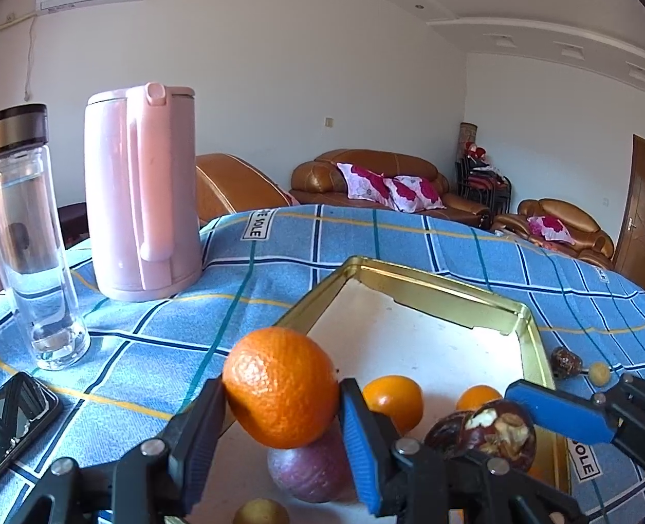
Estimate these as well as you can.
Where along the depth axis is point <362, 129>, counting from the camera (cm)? approx. 301.7 cm
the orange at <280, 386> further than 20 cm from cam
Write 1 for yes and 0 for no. 0
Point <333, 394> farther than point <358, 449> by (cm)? approx. 2.2 cm
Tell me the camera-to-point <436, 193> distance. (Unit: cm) approx. 302.9 cm
